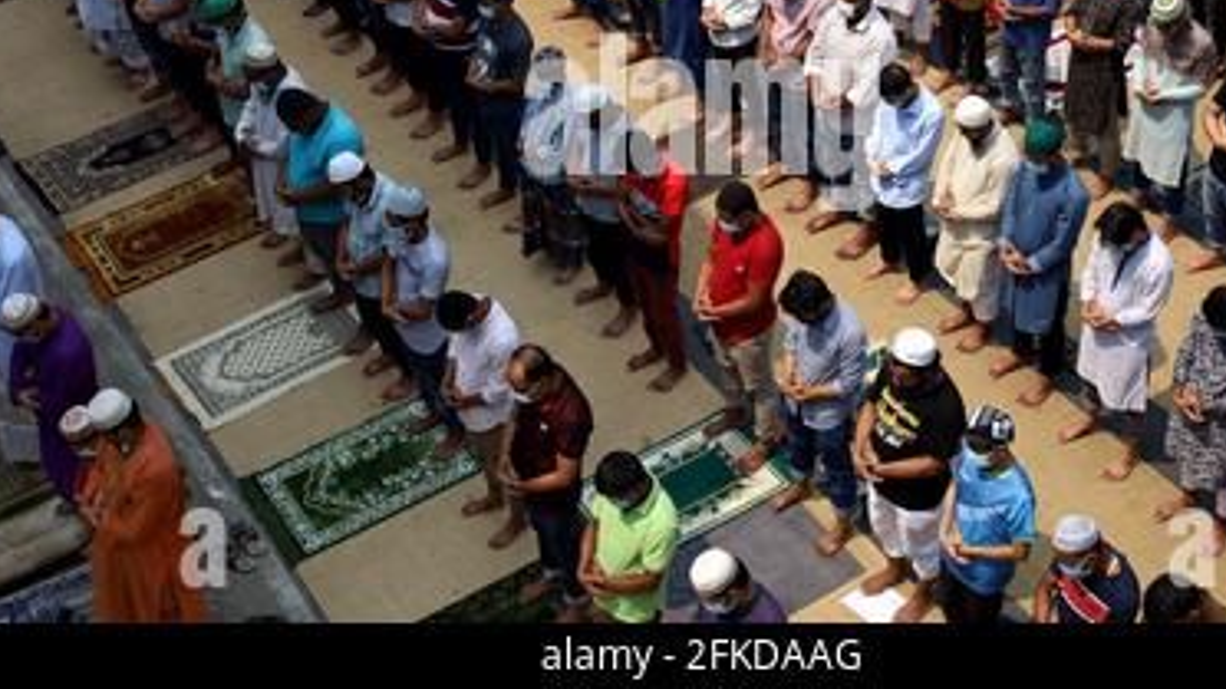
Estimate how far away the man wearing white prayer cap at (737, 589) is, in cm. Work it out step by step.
Edges: (695, 613), (787, 613)
Real size ≈ 34.4 cm
Size in the image = 787 - 695 = 92 px
Focal length ≈ 1990 px
Depth = focal length · real size / size in the image = 1990 · 34.4 / 92 = 744.1 cm
